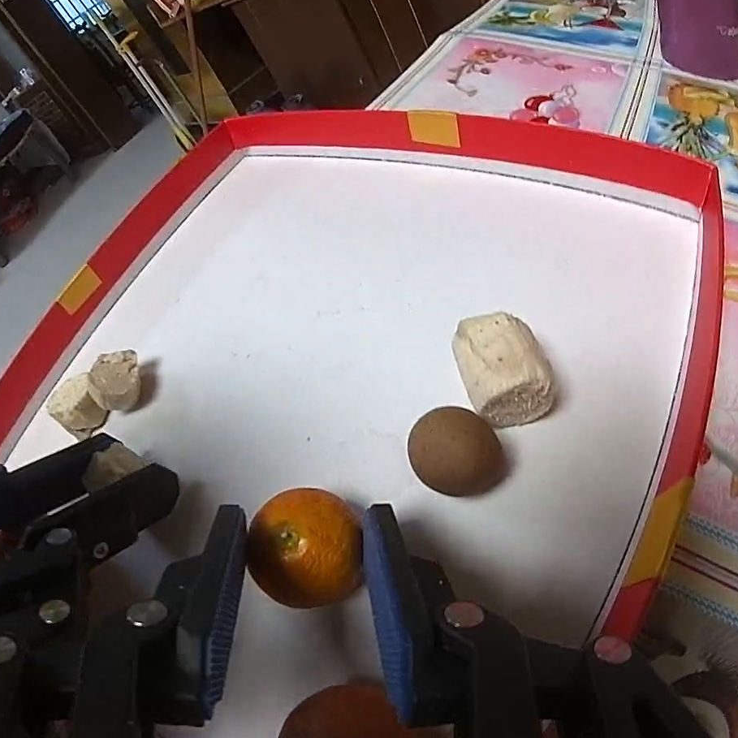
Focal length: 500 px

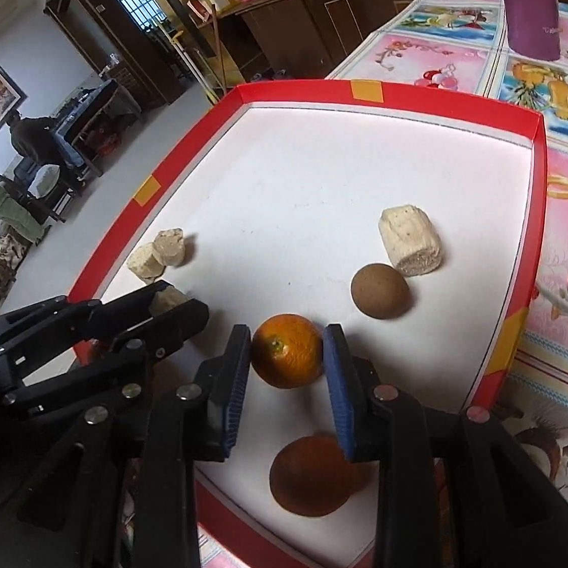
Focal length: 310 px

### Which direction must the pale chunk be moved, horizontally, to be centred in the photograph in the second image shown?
left

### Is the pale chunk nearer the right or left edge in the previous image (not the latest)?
right

